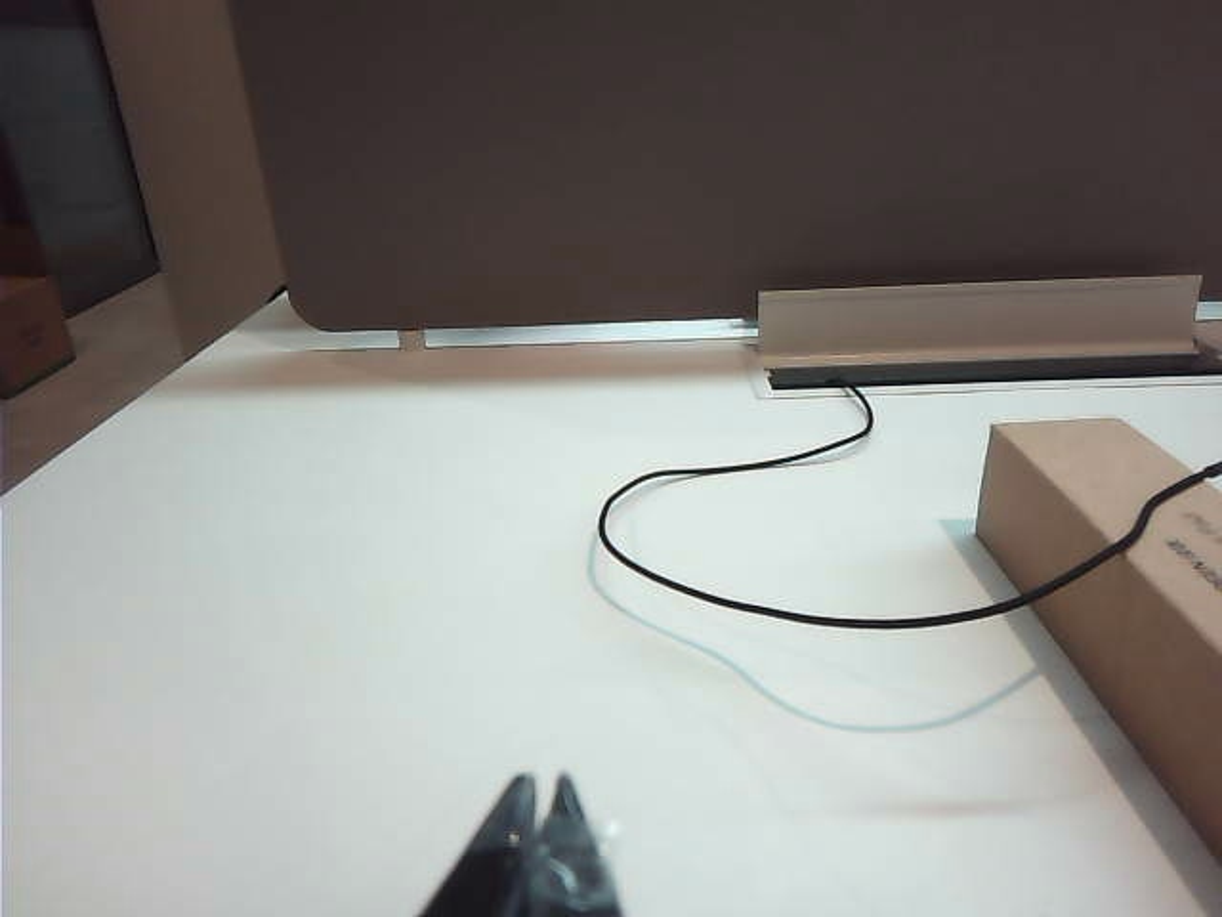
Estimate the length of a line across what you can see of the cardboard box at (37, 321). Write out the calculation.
Physical size ~ 34.2 cm
Edges: (37, 277), (37, 379)
Apparent size = 379 - 277 = 102 px
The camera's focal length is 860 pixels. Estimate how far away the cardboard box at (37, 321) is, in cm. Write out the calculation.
Distance from the camera = focal length * physical size / apparent size = 860 * 34.2 / 102 = 288.4 cm
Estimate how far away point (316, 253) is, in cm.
78.0
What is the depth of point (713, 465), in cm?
56.3
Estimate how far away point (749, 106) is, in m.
0.710
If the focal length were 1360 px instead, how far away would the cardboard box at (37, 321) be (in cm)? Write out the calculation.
Distance from the camera = focal length * physical size / apparent size = 1360 * 34.2 / 102 = 456.0 cm
